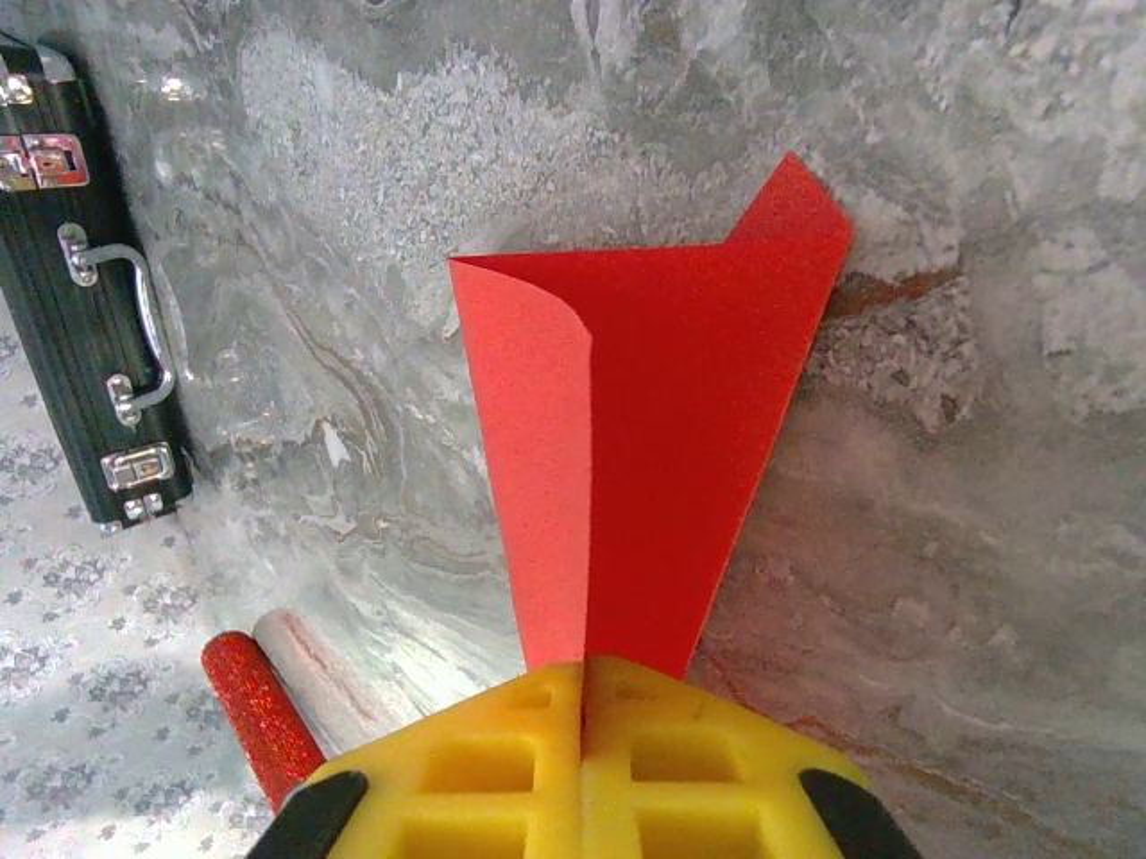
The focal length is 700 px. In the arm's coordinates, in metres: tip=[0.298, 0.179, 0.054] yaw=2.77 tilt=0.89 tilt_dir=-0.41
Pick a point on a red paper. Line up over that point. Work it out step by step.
Red paper: at (634, 374)
Going straight down, the gripper lands at: (766, 579)
Error right in the image ~ -0.010 m
Error up in the image ~ 0.038 m
Image right, in the arm's axes = (cos(yaw), sin(yaw)) = (cos(2.77), sin(2.77)) = (-0.932, 0.363)
Image up, in the arm's axes = (-sin(yaw), cos(yaw)) = (-0.363, -0.932)
Move = error right * image right + error up * image up = -0.010 * (-0.932, 0.363) + 0.038 * (-0.363, -0.932) = (-0.004, -0.039) m
New position = tip + move = (0.298, 0.179) + (-0.004, -0.039) = (0.294, 0.140) m
Length of the move = sqrt((-0.004)**2 + (-0.039)**2) = 0.039 m
Lined up before the move (within 0.02 m)? 0.039 >= 0.02, so no
